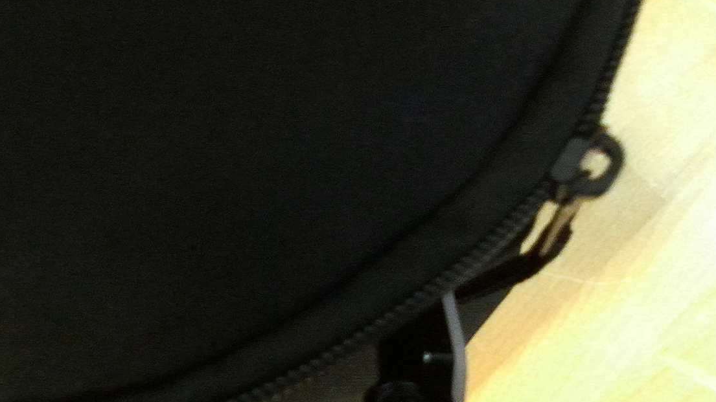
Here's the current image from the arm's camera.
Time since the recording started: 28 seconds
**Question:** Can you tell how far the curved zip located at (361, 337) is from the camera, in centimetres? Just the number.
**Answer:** 10.6

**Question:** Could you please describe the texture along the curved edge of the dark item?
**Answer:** It has a ridged texture formed by a row of small dark teeth.

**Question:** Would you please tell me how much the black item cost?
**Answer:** I can't tell from the photo.

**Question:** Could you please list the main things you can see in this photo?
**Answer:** Black zipped fabric item, pale yellowish surface

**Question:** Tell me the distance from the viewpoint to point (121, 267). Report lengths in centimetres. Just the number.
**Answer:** 10.4

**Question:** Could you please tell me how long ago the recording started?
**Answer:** 28 seconds

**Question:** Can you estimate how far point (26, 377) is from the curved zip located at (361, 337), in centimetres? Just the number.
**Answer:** 5.1

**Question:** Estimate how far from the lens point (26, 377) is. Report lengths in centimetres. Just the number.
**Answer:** 10.1

